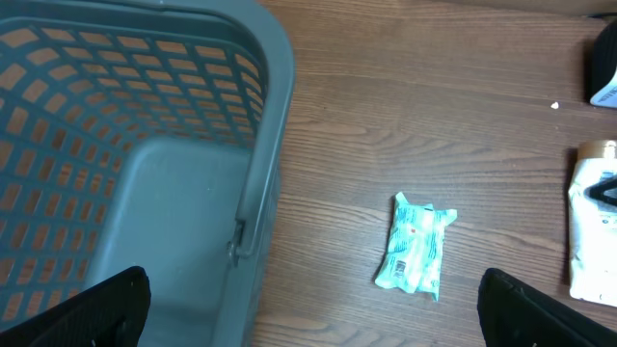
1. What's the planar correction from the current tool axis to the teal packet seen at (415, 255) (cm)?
right by 13.7, down by 19.9
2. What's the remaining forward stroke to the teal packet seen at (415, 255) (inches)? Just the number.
9.6
